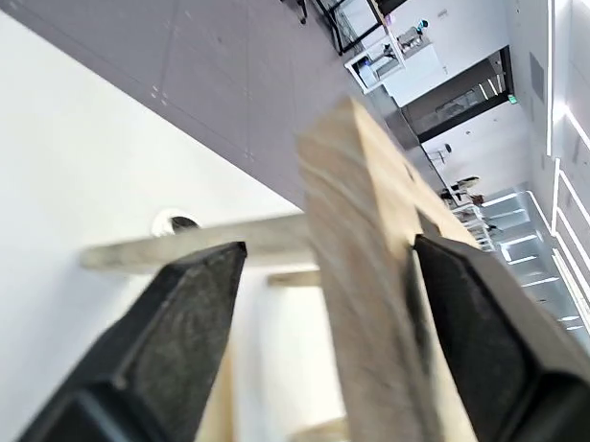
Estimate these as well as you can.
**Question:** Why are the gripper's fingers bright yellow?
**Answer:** They aren't yellow; the gripper's fingers are black.

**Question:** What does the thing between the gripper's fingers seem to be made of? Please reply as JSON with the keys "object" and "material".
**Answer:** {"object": "piece between the gripper's fingers", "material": "wood"}

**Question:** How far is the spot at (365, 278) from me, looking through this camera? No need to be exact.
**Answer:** The depth is 3 inches.

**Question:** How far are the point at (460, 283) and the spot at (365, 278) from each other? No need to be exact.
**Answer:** That's roughly 1 inch.

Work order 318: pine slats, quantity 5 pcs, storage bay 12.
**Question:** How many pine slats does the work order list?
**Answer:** 5 pcs

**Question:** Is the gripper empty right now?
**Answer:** No, it has a piece of wood between its fingers.

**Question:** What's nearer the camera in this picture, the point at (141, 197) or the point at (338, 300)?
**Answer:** The point at (338, 300).

